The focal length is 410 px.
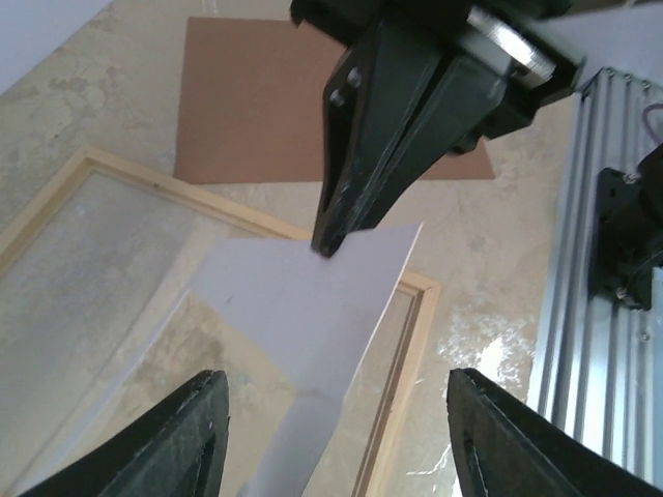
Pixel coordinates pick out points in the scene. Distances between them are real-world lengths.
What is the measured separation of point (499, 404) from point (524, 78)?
124mm

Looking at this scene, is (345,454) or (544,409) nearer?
(345,454)

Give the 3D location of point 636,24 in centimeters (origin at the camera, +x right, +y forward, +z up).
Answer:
(45.3, 59.8, 33.6)

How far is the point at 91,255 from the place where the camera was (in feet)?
1.377

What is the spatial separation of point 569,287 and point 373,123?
439mm

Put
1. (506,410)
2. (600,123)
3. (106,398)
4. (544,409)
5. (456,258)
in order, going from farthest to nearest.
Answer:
(600,123)
(456,258)
(544,409)
(106,398)
(506,410)

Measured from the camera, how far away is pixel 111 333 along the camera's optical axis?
387 mm

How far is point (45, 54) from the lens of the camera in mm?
536

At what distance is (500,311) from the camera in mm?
445

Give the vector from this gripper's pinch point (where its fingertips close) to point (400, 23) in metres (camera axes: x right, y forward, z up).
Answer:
(0.019, 0.026, 0.102)

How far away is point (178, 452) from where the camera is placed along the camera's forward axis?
68 millimetres

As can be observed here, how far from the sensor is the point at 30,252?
414mm

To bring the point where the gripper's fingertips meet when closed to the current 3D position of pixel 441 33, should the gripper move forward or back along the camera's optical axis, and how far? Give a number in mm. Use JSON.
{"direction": "forward", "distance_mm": 28}

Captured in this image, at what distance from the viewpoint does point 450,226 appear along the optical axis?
1.600 ft

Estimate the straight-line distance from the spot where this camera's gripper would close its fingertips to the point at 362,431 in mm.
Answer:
310

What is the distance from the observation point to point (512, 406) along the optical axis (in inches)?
2.76

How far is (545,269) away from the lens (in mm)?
476

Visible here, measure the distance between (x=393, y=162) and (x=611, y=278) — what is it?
0.457 metres

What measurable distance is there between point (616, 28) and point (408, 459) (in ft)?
2.247

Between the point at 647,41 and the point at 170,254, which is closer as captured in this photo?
the point at 170,254

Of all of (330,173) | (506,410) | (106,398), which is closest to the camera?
(506,410)

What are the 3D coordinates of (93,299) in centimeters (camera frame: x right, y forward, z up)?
(-23.8, 40.0, -5.0)

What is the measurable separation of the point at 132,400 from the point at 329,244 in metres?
0.319

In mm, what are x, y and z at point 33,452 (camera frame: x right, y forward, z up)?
(-251, 337, -171)

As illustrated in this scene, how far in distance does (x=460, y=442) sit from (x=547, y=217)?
0.497 metres

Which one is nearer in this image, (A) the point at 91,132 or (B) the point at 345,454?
(B) the point at 345,454

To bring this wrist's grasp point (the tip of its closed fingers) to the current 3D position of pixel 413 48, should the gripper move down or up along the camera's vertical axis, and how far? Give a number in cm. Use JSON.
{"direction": "up", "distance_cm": 9.6}
